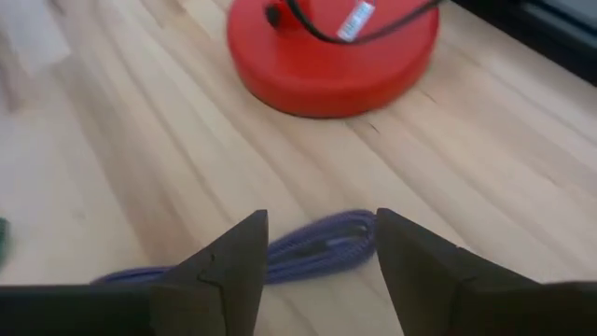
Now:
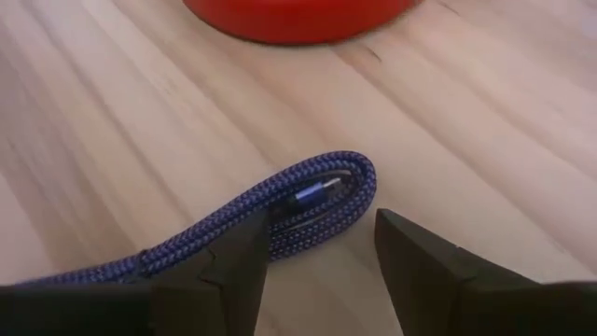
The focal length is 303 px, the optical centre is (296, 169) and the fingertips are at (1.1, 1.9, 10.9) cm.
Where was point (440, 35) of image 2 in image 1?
[422, 116]
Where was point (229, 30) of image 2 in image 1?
[272, 104]
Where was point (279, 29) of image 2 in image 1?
[308, 108]
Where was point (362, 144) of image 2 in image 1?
[366, 195]
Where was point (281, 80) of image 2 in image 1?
[308, 143]
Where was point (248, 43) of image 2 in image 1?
[285, 114]
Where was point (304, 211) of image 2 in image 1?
[330, 250]
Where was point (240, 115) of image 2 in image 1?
[279, 167]
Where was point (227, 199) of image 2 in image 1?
[275, 235]
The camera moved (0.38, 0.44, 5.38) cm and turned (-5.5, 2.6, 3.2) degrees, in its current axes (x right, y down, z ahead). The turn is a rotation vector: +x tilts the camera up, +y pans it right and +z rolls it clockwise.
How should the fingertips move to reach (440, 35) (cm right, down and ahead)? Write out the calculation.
Match in image 1: (422, 116)
Lens distortion: small
Corrected for the turn = (422, 116) rotated by (5.5, -2.6, -3.2) degrees = (405, 80)
Shift in y = 80 − 35 = 45 px
Pixels from centre = 80 − 169 = -89 px
Depth = (focal length × move down − pixels from centre × move ahead) / shift = (303 × 0.44 − (-89) × 5.38) / 45 = (133.32 − (-478.82)) / 45 = 612.14 / 45 = 13.6 cm
Right of the camera = (x − centre x) × depth / focal length = (440 − 296) × 13.6 / 303 = 6.5 cm
Down from the camera = (y − centre y) × depth / focal length = (35 − 169) × 13.6 / 303 = -6.0 cm
Offset = (right, down, depth) − fingertips = (6.5, -6.0, 13.6) − (1.1, 1.9, 10.9) = (5.4, -7.9, 2.7) cm
Between the fingers? no
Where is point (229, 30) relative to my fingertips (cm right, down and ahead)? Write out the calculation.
Match in image 1: (272, 104)
Lens distortion: small
Corrected for the turn = (272, 104) rotated by (5.5, -2.6, -3.2) degrees = (253, 74)
Shift in y = 74 − 30 = 44 px
Pixels from centre = 74 − 169 = -95 px
Depth = (focal length × move down − pixels from centre × move ahead) / shift = (303 × 0.44 − (-95) × 5.38) / 44 = (133.32 − (-511.1)) / 44 = 644.42 / 44 = 14.6 cm
Right of the camera = (x − centre x) × depth / focal length = (229 − 296) × 14.6 / 303 = -3.2 cm
Down from the camera = (y − centre y) × depth / focal length = (30 − 169) × 14.6 / 303 = -6.7 cm
Offset = (right, down, depth) − fingertips = (-3.2, -6.7, 14.6) − (1.1, 1.9, 10.9) = (-4.3, -8.6, 3.7) cm
Between the fingers? no
